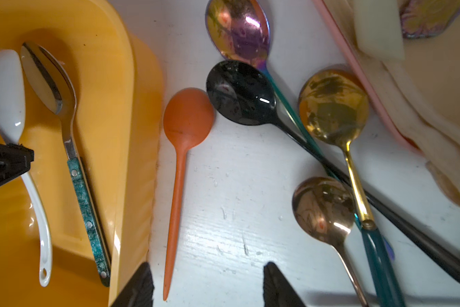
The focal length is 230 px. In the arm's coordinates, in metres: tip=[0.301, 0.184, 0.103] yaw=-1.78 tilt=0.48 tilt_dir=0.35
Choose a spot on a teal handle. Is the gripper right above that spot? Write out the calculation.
Teal handle: at (51, 81)
Where the gripper would land: (234, 204)
Error right in the image ≈ -0.156 m
Error up in the image ≈ 0.094 m
Image right, in the arm's axes = (cos(yaw), sin(yaw)) = (cos(-1.78), sin(-1.78)) = (-0.208, -0.978)
Image up, in the arm's axes = (-sin(yaw), cos(yaw)) = (0.978, -0.208)
Move = error right * image right + error up * image up = -0.156 * (-0.208, -0.978) + 0.094 * (0.978, -0.208) = (0.124, 0.133) m
Goal = tip + move = (0.301, 0.184) + (0.124, 0.133) = (0.425, 0.317) m
Distance to move = sqrt(0.124^2 + 0.133^2) = 0.182 m
Lined up (within 0.02 m)? 0.182 >= 0.02, so no
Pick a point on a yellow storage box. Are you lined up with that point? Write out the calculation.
Yellow storage box: at (103, 57)
Where the gripper would land: (234, 204)
Error right in the image ≈ -0.115 m
Error up in the image ≈ 0.115 m
Image right, in the arm's axes = (cos(yaw), sin(yaw)) = (cos(-1.78), sin(-1.78)) = (-0.208, -0.978)
Image up, in the arm's axes = (-sin(yaw), cos(yaw)) = (0.978, -0.208)
Move = error right * image right + error up * image up = -0.115 * (-0.208, -0.978) + 0.115 * (0.978, -0.208) = (0.136, 0.089) m
Goal = tip + move = (0.301, 0.184) + (0.136, 0.089) = (0.437, 0.273) m
Distance to move = sqrt(0.136^2 + 0.089^2) = 0.163 m
Lined up (within 0.02 m)? 0.163 >= 0.02, so no
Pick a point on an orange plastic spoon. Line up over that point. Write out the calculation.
Orange plastic spoon: at (185, 118)
Where the gripper would land: (234, 204)
Error right in the image ≈ -0.036 m
Error up in the image ≈ 0.064 m
Image right, in the arm's axes = (cos(yaw), sin(yaw)) = (cos(-1.78), sin(-1.78)) = (-0.208, -0.978)
Image up, in the arm's axes = (-sin(yaw), cos(yaw)) = (0.978, -0.208)
Move = error right * image right + error up * image up = -0.036 * (-0.208, -0.978) + 0.064 * (0.978, -0.208) = (0.070, 0.022) m
Goal = tip + move = (0.301, 0.184) + (0.070, 0.022) = (0.371, 0.206) m
Distance to move = sqrt(0.070^2 + 0.022^2) = 0.073 m
Lined up already (within 0.02 m)? 0.073 >= 0.02, so no
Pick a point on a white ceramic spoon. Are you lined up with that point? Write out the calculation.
White ceramic spoon: at (7, 93)
Where the gripper would land: (234, 204)
Error right in the image ≈ -0.145 m
Error up in the image ≈ 0.078 m
Image right, in the arm's axes = (cos(yaw), sin(yaw)) = (cos(-1.78), sin(-1.78)) = (-0.208, -0.978)
Image up, in the arm's axes = (-sin(yaw), cos(yaw)) = (0.978, -0.208)
Move = error right * image right + error up * image up = -0.145 * (-0.208, -0.978) + 0.078 * (0.978, -0.208) = (0.106, 0.126) m
Goal = tip + move = (0.301, 0.184) + (0.106, 0.126) = (0.407, 0.310) m
Distance to move = sqrt(0.106^2 + 0.126^2) = 0.165 m
Lined up (within 0.02 m)? 0.165 >= 0.02, so no
